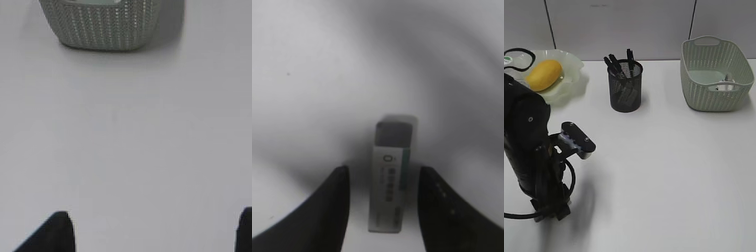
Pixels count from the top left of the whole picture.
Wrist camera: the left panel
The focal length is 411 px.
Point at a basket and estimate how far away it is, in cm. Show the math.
Position in the image: (100, 7)
Opposite edges: (43, 10), (159, 10)
Apparent span = 159 − 43 = 116 px
True span ≈ 13.6 cm
Distance from the camera = focal length × true span / apparent span = 411 × 13.6 / 116 = 48.2 cm
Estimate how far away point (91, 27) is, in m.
0.480
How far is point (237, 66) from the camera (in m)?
0.498
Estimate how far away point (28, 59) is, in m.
0.505
